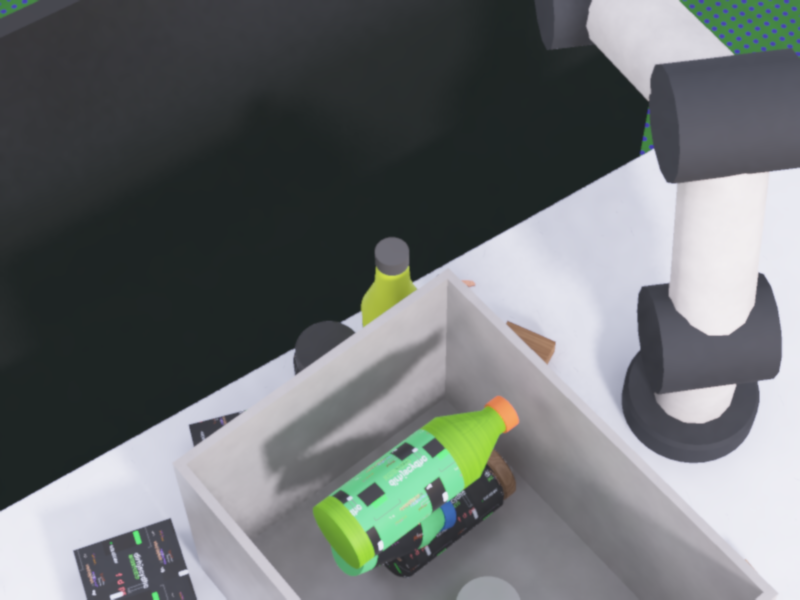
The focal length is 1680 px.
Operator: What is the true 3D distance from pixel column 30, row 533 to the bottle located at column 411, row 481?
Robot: 42 cm
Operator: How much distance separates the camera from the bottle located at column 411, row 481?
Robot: 139 cm
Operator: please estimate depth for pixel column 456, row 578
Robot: 156 cm
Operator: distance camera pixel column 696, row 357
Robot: 150 cm
